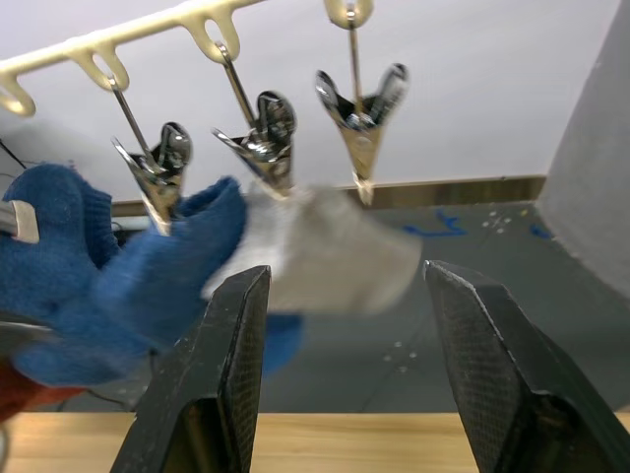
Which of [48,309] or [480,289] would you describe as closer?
[480,289]

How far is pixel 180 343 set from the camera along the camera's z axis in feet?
0.23

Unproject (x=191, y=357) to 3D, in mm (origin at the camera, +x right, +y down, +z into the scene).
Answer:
(-21, 21, 66)

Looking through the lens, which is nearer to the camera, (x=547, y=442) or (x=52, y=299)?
(x=547, y=442)

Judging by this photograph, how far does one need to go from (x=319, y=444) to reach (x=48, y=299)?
216 millimetres

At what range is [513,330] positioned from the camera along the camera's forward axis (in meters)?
0.07

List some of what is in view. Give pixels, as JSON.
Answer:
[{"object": "empty clip", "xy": [360, 118]}, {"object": "grey sock", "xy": [325, 250]}, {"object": "metal clip", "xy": [265, 147]}, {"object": "rust red sock", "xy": [19, 384]}]

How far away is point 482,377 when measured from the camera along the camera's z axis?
0.238 ft

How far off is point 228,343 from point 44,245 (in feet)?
0.61

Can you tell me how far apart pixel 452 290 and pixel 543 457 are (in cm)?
3.6

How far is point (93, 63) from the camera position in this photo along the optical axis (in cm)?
20.9

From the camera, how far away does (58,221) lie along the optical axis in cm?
20.6

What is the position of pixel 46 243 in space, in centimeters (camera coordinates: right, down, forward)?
(-14.3, 0.4, 20.2)

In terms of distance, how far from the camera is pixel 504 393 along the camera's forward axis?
0.06 meters

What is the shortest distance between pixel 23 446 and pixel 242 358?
39.3 cm

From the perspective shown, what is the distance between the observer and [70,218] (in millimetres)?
209

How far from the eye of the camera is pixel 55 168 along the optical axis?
21.0cm

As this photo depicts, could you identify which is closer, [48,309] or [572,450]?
[572,450]
